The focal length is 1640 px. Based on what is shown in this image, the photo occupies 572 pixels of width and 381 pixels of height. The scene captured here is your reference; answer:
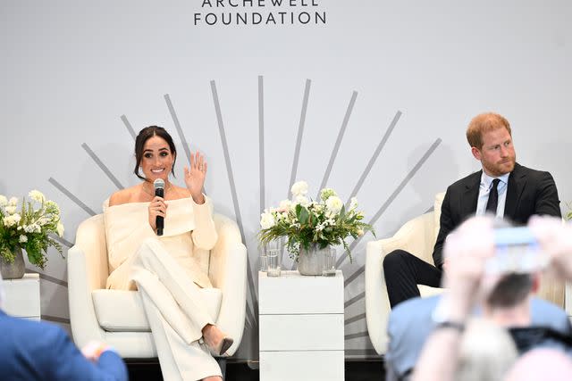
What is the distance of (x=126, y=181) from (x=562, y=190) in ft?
9.84

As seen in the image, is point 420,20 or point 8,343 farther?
point 420,20

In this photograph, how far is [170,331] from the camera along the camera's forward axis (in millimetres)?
9117

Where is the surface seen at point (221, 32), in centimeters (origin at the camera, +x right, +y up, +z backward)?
(-44, 109, -1126)

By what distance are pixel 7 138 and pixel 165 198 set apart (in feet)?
5.35

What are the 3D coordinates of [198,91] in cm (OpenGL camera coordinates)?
(-60, 68, -1125)

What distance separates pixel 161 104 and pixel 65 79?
69 centimetres

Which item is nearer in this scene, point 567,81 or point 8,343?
point 8,343

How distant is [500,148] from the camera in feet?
30.4

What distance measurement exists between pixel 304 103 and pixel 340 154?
44 cm

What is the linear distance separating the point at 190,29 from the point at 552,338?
28.9ft

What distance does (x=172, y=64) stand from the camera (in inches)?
444

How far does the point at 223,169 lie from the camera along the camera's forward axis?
11273 millimetres

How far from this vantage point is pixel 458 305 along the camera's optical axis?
254cm

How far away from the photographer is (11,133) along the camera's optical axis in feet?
37.3

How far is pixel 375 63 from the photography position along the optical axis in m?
11.2

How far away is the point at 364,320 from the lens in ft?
37.3

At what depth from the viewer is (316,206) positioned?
32.1ft

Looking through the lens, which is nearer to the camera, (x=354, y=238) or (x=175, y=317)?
(x=175, y=317)

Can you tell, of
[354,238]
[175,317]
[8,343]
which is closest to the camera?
[8,343]

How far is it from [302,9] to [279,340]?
8.93ft

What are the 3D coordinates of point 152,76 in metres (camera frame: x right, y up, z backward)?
(-0.92, 0.79, -11.28)

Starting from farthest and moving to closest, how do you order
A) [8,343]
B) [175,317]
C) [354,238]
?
[354,238], [175,317], [8,343]
